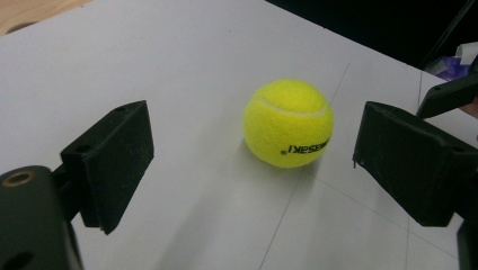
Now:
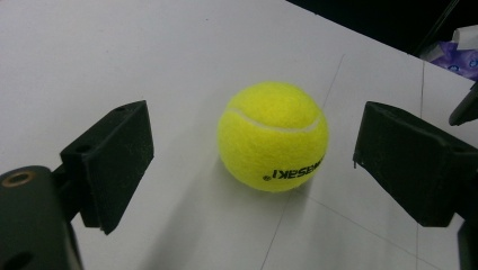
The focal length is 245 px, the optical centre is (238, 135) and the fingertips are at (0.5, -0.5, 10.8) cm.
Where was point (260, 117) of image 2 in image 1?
[280, 104]
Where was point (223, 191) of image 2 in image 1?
[245, 169]
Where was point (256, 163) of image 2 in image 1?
[276, 139]
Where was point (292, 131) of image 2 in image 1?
[304, 114]
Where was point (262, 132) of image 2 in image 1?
[281, 115]
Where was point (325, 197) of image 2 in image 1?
[331, 178]
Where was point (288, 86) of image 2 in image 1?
[301, 82]
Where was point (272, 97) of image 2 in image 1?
[289, 89]
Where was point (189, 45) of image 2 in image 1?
[214, 52]
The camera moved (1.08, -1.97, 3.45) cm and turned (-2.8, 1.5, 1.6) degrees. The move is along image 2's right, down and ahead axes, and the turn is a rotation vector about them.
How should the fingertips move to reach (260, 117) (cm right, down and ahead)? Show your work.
Match in image 1: (280, 104)
Lens distortion: small
Without the rotation = (280, 104) rotated by (2.8, -1.5, -1.6) degrees = (273, 91)
Parallax in y = 91 - 117 = -26 px
Pixels from centre = 91 - 135 = -44 px
Depth = (focal length * move down - pixels from centre * move ahead) / parallax = (245 * (-1.97) - (-44) * 3.45) / (-26) = (-482.65 - (-151.8)) / (-26) = -330.85 / (-26) = 12.7 cm
Right of the camera = (x - centre x) * depth / focal length = (260 - 238) * 12.7 / 245 = 1.1 cm
Down from the camera = (y - centre y) * depth / focal length = (117 - 135) * 12.7 / 245 = -0.9 cm
Offset = (right, down, depth) - fingertips = (1.1, -0.9, 12.7) - (0.5, -0.5, 10.8) = (0.6, -0.4, 1.9) cm
Between the fingers? no
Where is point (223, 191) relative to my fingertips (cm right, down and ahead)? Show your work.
Match in image 1: (245, 169)
Lens distortion: small
Without the rotation = (245, 169) rotated by (2.8, -1.5, -1.6) degrees = (239, 157)
Parallax in y = 157 - 191 = -34 px
Pixels from centre = 157 - 135 = 22 px
Depth = (focal length * move down - pixels from centre * move ahead) / parallax = (245 * (-1.97) - 22 * 3.45) / (-34) = (-482.65 - 75.9) / (-34) = -558.55 / (-34) = 16.4 cm
Right of the camera = (x - centre x) * depth / focal length = (223 - 238) * 16.4 / 245 = -1.0 cm
Down from the camera = (y - centre y) * depth / focal length = (191 - 135) * 16.4 / 245 = 3.7 cm
Offset = (right, down, depth) - fingertips = (-1.0, 3.7, 16.4) - (0.5, -0.5, 10.8) = (-1.5, 4.2, 5.6) cm
Between the fingers? no
